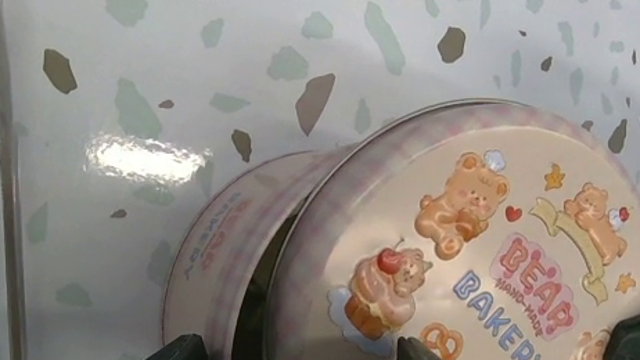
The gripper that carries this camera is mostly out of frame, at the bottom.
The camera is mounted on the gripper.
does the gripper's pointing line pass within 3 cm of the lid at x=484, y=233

no

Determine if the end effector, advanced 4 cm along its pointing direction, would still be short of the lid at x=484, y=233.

no

